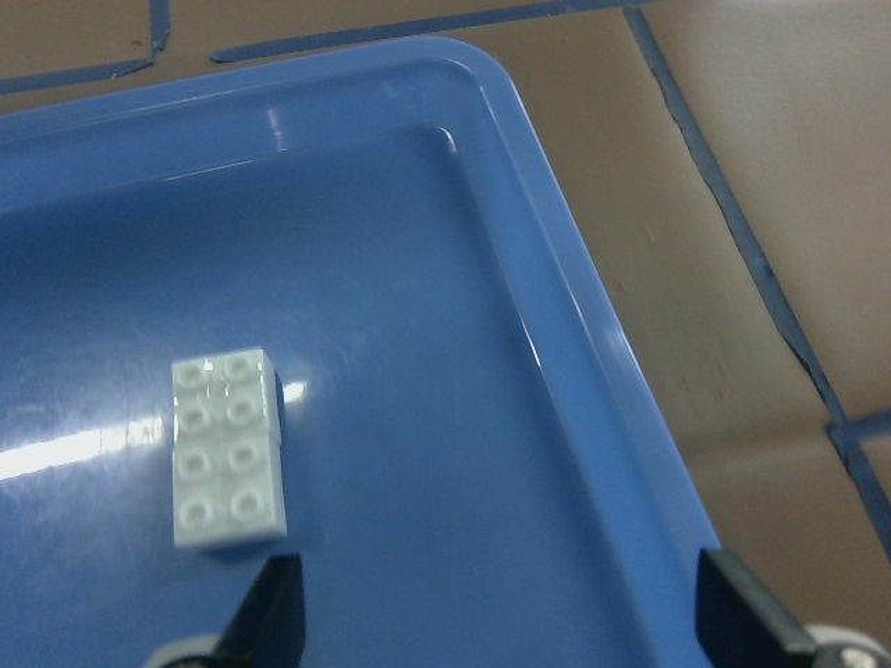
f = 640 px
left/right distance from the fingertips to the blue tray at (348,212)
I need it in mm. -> 56mm to the left.
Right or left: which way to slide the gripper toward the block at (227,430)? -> Left.
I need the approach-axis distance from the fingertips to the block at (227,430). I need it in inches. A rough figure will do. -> 2in.
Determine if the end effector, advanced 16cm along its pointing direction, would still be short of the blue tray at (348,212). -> No.
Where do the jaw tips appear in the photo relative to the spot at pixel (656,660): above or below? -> Above.
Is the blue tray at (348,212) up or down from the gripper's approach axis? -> Up.
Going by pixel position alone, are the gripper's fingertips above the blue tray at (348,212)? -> No.
